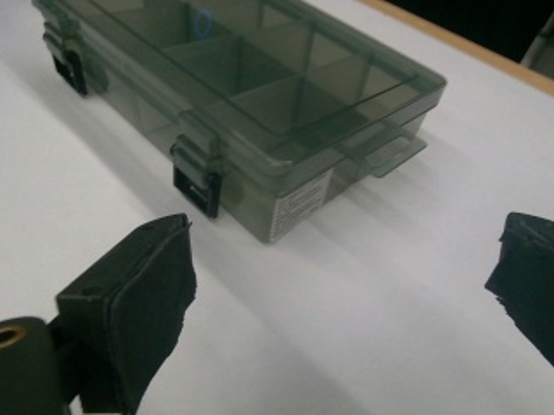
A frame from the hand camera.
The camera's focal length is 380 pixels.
Tell me the distance between the camera and the spot at <302, 187>. A rough figure will do.
=> ~15cm
Tell me the distance between the camera and the spot at <511, 192>. A rough figure will do.
=> ~22cm
Tell me the distance between the camera and the spot at <16, 242>. A rough figure will do.
=> ~16cm
Tell me the distance between the camera and the spot at <108, 395>. A rough figure will do.
=> ~6cm
Tell me the distance between the camera and the spot at <438, 386>. A rough figure will do.
=> ~14cm
Tell me the distance between the camera and the spot at <184, 40>. A rough figure will do.
=> ~25cm
How far is the spot at <511, 192> from the spot at <16, 242>? A rough figure will do.
=> ~25cm
Tell me the distance between the camera and the spot at <551, 19>. A rough figure will do.
=> ~124cm
